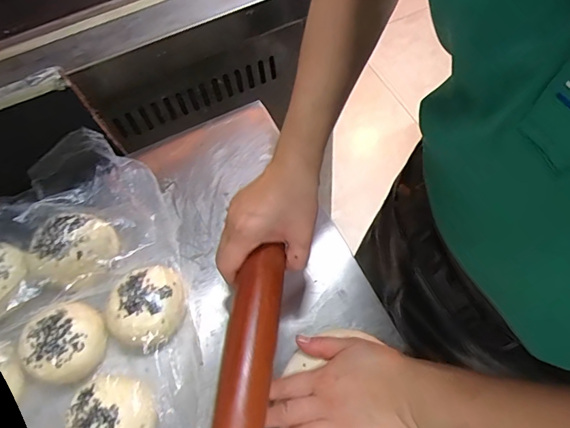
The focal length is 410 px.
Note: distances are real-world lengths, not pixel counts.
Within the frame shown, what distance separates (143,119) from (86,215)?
9.01 inches

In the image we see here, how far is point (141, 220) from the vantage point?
0.493 m

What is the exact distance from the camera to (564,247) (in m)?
0.193

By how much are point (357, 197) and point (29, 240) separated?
1.237 meters

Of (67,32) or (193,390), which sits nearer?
(193,390)

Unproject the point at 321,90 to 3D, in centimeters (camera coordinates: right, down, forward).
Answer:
(3.3, -11.1, 37.2)

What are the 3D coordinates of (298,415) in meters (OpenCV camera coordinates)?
(0.012, 0.181, 0.370)

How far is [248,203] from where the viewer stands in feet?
1.230

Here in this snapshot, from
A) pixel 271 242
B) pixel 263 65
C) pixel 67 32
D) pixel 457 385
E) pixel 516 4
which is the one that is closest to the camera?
pixel 516 4

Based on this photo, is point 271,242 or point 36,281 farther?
point 36,281

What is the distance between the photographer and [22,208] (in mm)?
485

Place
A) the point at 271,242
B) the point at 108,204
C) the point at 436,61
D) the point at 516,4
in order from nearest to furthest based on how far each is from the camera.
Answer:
the point at 516,4
the point at 271,242
the point at 108,204
the point at 436,61

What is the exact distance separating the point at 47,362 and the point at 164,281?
132 mm

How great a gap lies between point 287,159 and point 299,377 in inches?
7.97

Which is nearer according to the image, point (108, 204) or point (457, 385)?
point (457, 385)

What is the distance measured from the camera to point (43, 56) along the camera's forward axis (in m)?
0.562

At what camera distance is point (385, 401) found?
1.128ft

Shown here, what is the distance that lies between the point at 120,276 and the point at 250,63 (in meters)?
0.387

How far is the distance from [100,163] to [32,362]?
256mm

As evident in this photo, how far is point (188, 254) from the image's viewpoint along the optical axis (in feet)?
1.572

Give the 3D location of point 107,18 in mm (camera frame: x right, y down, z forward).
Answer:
(-250, -275, 578)

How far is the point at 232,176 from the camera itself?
526 mm

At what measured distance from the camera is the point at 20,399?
0.422 metres
